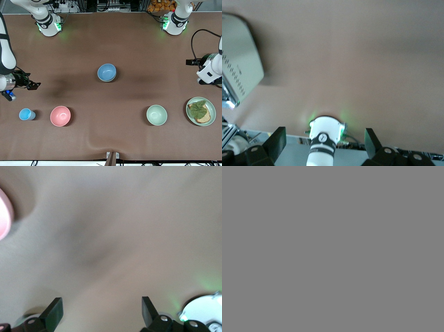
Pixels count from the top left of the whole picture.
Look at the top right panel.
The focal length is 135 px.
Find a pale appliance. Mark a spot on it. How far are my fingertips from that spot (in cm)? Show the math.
Where the fingertips would meet: at (325, 135), depth ≈ 16.4 cm
Pale appliance: at (237, 66), depth ≈ 39.5 cm
Ahead = object depth − fingertip depth = 39.5 − 16.4 = 23.1 cm
Right of the fingertips ≈ -27.7 cm
Down from the fingertips ≈ -11.7 cm
Total distance = √(ahead² + right² + down²) = √(23.1² + (-27.7)² + (-11.7)²) = 37.9 cm
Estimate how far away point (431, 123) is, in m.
0.623
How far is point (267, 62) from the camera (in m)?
0.523
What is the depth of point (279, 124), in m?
0.793
